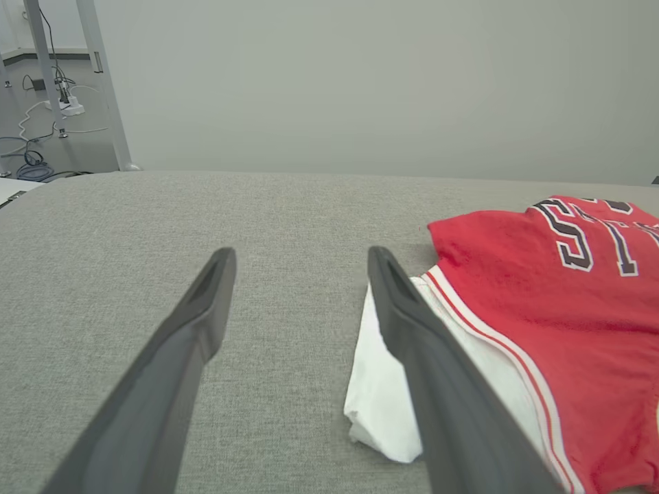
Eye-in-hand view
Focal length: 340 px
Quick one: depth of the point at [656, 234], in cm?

Roughly 27.8 centimetres

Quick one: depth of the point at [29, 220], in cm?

Roughly 30.7 centimetres

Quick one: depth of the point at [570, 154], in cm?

Roughly 71.5 centimetres

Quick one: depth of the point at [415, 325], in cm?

Roughly 7.9 centimetres

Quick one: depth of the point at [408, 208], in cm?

Roughly 38.0 centimetres

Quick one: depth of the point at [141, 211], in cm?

Roughly 32.6 centimetres

